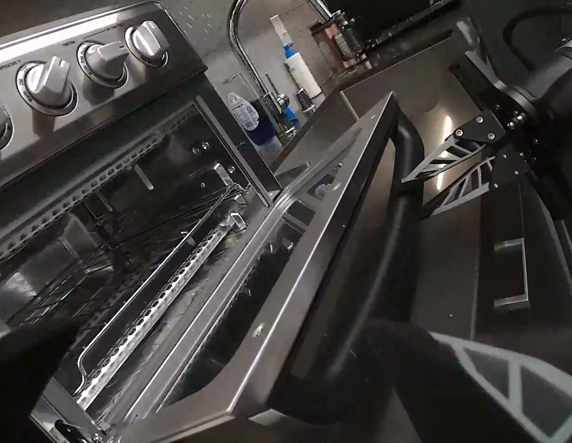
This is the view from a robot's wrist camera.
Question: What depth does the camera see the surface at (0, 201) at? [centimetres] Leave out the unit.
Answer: 30.1

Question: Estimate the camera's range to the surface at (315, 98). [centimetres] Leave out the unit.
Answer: 143.0

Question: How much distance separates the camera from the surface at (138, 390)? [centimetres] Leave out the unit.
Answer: 32.8

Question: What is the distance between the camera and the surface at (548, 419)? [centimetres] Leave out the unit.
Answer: 7.1

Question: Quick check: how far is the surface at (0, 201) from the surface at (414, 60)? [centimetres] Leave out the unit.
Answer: 127.4

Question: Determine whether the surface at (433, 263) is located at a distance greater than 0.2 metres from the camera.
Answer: yep

